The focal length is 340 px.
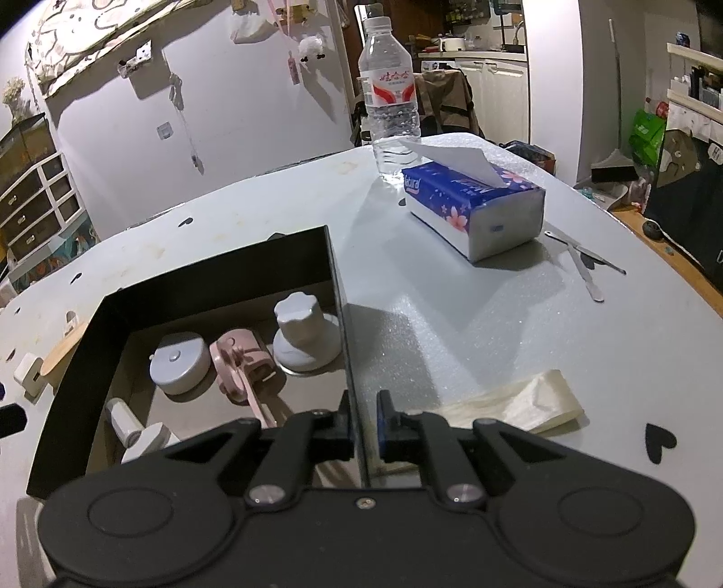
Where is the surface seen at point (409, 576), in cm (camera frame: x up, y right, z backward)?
(-3.7, 0.6, -3.7)

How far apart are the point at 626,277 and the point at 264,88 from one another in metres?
1.161

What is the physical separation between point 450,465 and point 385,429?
29mm

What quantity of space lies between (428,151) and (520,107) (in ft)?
5.881

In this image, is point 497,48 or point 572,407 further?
point 497,48

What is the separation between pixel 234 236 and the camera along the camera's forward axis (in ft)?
1.270

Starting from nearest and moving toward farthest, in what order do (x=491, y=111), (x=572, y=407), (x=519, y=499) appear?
(x=519, y=499) → (x=572, y=407) → (x=491, y=111)

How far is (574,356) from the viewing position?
0.620 ft

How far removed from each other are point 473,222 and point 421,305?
0.251ft

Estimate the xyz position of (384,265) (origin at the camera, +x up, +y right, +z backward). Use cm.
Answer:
(4.1, 1.3, -28.9)

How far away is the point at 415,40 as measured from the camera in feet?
7.705

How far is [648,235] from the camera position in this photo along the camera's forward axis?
39.71 inches

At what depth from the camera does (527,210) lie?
0.255 metres

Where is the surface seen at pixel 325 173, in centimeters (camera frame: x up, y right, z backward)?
(21.7, -6.7, -48.7)

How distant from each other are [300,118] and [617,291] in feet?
3.712

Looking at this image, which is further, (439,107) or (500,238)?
(439,107)

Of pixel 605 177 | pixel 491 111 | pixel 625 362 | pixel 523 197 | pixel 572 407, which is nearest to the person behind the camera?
pixel 572 407

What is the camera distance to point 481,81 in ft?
5.766

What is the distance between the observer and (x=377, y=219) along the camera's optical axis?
0.352 metres

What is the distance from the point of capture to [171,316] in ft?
0.777

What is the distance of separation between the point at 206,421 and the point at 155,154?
3.950ft

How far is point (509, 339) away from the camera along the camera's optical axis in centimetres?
20.9

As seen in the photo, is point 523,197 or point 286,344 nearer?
point 286,344
